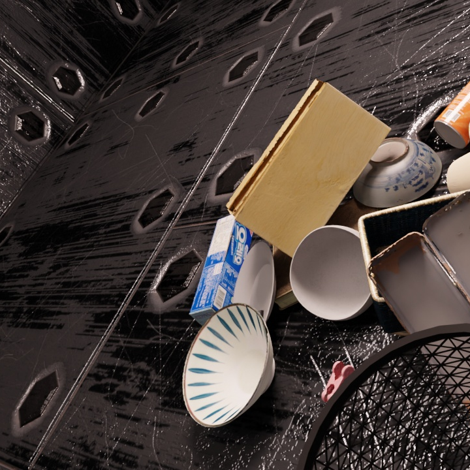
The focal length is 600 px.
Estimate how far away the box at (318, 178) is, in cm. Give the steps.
Opposite edges: (356, 102), (260, 237)
Physical size ≈ 25.5 cm
Size in the image = sqrt((356 - 260)^2 + (237 - 102)^2) = 166 px
Depth = focal length * physical size / size in the image = 600 * 25.5 / 166 = 92.2 cm
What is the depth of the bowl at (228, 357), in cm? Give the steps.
Opposite edges: (228, 305), (228, 423)
Physical size ≈ 17.1 cm
Size in the image = 423 - 305 = 118 px
Depth = focal length * physical size / size in the image = 600 * 17.1 / 118 = 86.9 cm
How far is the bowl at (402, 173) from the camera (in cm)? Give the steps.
Opposite edges: (359, 175), (441, 175)
Physical size ≈ 12.9 cm
Size in the image = 441 - 359 = 82 px
Depth = focal length * physical size / size in the image = 600 * 12.9 / 82 = 94.4 cm
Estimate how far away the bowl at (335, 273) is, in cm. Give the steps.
Opposite edges: (331, 225), (331, 320)
Physical size ≈ 13.6 cm
Size in the image = 320 - 225 = 95 px
Depth = focal length * physical size / size in the image = 600 * 13.6 / 95 = 85.9 cm
